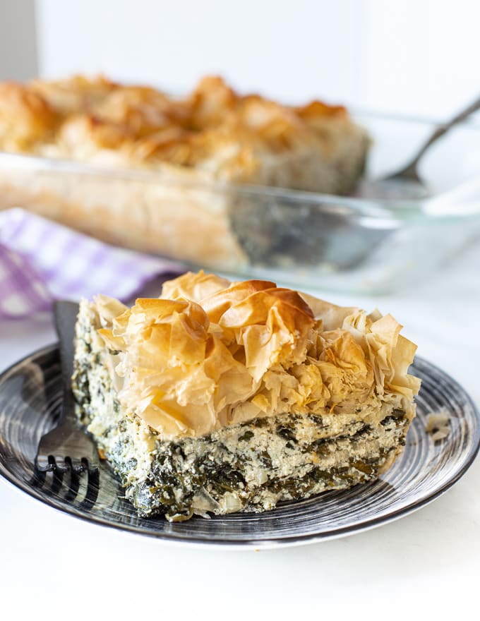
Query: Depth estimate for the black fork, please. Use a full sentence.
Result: The estimated depth of the black fork from the camera is 41.2 centimeters.
